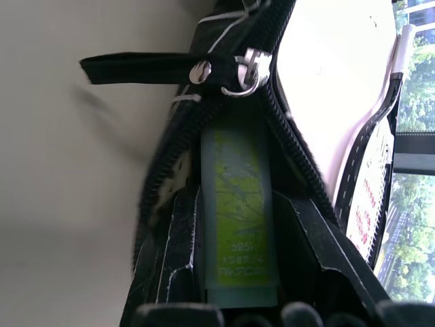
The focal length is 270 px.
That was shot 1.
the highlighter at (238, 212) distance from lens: 3.0 in
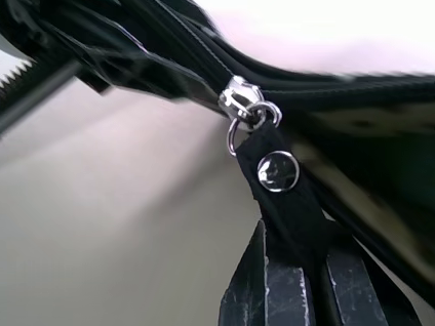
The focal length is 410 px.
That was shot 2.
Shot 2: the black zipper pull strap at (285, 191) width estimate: 0.4 in
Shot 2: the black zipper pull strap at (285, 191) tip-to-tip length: 1.2 in
